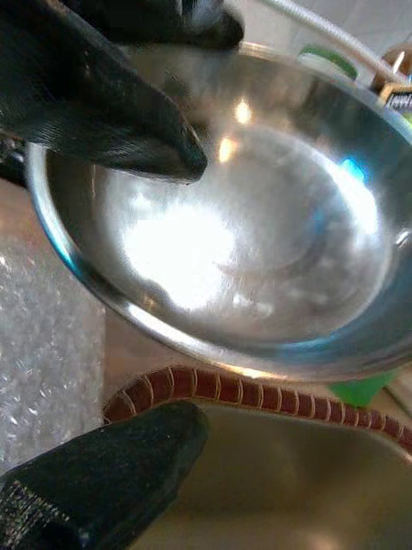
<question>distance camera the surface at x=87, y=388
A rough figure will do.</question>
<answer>0.14 meters</answer>
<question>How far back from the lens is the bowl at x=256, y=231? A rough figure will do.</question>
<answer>0.16 meters</answer>
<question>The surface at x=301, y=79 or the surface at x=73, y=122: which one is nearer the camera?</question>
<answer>The surface at x=73, y=122</answer>
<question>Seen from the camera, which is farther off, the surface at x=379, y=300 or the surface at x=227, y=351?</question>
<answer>The surface at x=379, y=300</answer>
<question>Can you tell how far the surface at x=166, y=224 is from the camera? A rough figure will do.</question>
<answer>0.15 meters</answer>
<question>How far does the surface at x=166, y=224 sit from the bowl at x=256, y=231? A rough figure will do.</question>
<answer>0.04 meters</answer>
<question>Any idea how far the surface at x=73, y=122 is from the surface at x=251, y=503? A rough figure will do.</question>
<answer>0.33 meters</answer>
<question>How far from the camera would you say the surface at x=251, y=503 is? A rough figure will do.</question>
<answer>0.29 meters</answer>
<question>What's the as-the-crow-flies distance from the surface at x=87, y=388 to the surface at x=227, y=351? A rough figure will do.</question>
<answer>0.08 meters</answer>
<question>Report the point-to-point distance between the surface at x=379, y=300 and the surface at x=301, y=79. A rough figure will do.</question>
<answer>0.12 meters</answer>
